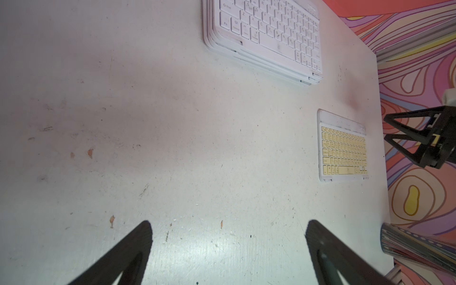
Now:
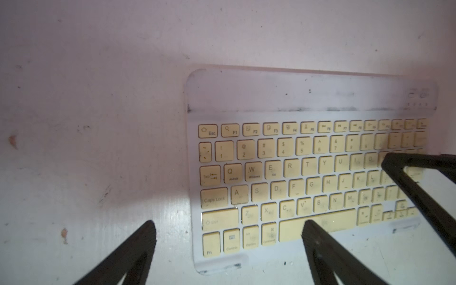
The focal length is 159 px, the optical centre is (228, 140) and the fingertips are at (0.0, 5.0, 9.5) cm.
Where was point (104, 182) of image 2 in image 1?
[144, 181]
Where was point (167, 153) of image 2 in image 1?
[184, 162]
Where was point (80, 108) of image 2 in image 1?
[136, 134]
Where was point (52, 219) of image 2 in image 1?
[105, 208]
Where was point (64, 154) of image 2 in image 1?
[122, 162]
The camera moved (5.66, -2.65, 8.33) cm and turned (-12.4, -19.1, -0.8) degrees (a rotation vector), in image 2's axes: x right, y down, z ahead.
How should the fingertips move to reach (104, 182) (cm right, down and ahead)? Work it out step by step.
Same point in image 1: (144, 181)
Lens distortion: small
With the camera's turn undone = (144, 181) rotated by (12.4, 19.1, 0.8) degrees = (205, 142)
Disparity in x = 205 - 104 = 101 px
Pixels from centre = 205 - 228 = -23 px
Depth = (focal length · move right - pixels from centre · move ahead) / disparity = (159 · 5.66 - (-23) · 8.33) / 101 = (899.94 - (-191.59)) / 101 = 1091.53 / 101 = 10.8 cm
Right of the camera ≈ -8.4 cm
Down from the camera ≈ 2.7 cm
Offset = (right, down, depth) - fingertips = (-8.4, 2.7, 10.8) - (0.0, 5.0, 9.5) = (-8.4, -2.3, 1.3) cm
Is that point where the fingertips would close? no
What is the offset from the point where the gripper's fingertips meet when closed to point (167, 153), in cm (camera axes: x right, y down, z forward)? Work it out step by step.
Same point in image 1: (184, 162)
Lens distortion: small
With the camera's turn undone = (184, 162) rotated by (12.4, 19.1, 0.8) degrees = (238, 127)
Disparity in x = 238 - 167 = 71 px
Pixels from centre = 238 - 228 = 10 px
Depth = (focal length · move right - pixels from centre · move ahead) / disparity = (159 · 5.66 - 10 · 8.33) / 71 = (899.94 - 83.3) / 71 = 816.64 / 71 = 11.5 cm
Right of the camera = (x - centre x) · depth / focal length = (167 - 228) · 11.5 / 159 = -4.4 cm
Down from the camera = (y - centre y) · depth / focal length = (153 - 140) · 11.5 / 159 = 0.9 cm
Offset = (right, down, depth) - fingertips = (-4.4, 0.9, 11.5) - (0.0, 5.0, 9.5) = (-4.4, -4.1, 2.0) cm
Is that point where the fingertips would close? no
